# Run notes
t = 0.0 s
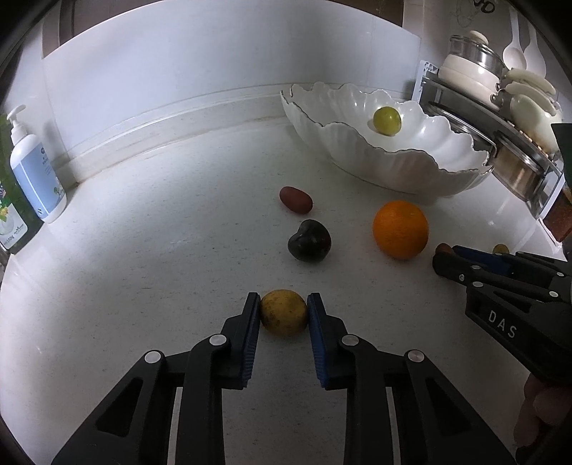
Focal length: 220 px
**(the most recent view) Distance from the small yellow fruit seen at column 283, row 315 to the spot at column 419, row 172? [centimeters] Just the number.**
14.6

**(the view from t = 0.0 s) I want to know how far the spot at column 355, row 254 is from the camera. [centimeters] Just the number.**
15.7

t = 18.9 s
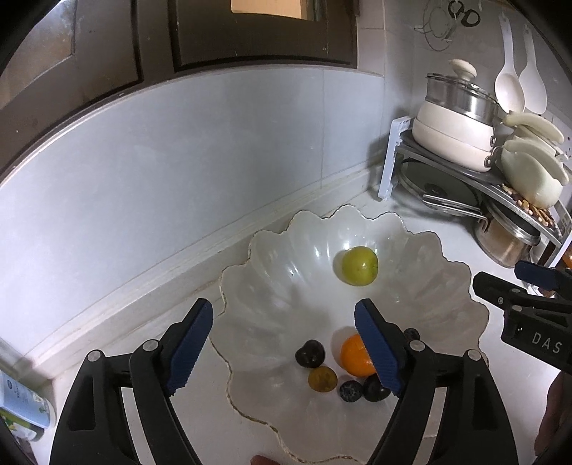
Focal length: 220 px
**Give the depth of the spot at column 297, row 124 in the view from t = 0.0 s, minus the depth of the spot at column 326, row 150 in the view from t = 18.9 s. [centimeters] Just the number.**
-12.8

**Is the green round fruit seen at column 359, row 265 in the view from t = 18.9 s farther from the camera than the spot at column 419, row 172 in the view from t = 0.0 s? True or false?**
true

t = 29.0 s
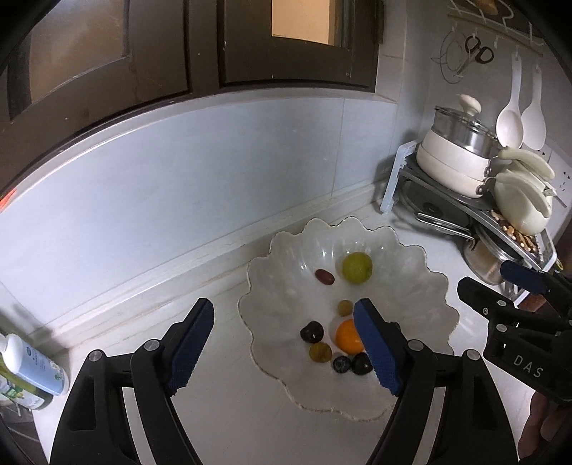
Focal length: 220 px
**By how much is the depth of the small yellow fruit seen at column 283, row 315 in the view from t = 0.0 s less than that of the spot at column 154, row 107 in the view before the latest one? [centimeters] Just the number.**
4.2

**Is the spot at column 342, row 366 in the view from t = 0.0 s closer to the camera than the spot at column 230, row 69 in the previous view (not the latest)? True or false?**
true

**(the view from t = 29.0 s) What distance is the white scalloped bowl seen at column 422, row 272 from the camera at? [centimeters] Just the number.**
28.5

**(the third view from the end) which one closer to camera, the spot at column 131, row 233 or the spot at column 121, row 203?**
spot at column 131, row 233

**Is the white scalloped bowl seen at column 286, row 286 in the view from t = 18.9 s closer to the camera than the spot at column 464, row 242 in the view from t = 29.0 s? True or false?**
true

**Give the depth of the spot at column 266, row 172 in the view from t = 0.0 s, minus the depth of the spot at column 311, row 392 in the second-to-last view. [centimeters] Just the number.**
5.1

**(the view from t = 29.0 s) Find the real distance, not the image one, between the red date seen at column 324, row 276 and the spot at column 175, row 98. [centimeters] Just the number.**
32.9

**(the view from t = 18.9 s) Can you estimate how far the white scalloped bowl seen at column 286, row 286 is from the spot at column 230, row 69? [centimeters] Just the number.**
25.3

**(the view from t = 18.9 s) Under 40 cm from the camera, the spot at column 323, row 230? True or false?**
true

